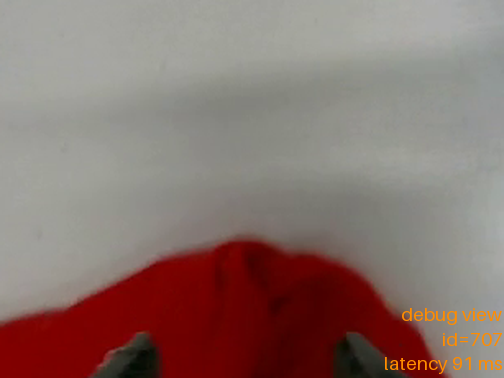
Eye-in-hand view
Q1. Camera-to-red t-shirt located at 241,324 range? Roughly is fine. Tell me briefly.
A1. About 25 centimeters from the camera.

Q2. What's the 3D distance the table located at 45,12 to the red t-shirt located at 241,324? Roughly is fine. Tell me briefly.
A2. The distance is about 15 centimeters.

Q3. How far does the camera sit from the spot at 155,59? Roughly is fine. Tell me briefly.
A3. 27 centimeters from the camera.

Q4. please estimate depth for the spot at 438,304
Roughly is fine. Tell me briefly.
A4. I'd estimate 24 centimeters.

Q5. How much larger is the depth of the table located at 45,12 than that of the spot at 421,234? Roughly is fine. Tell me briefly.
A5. by 4 centimeters

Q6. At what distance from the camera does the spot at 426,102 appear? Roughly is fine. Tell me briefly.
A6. Estimated at 24 centimeters.

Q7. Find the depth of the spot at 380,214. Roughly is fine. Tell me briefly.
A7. 24 centimeters.

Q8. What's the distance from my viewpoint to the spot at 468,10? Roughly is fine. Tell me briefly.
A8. It's 23 centimeters away.

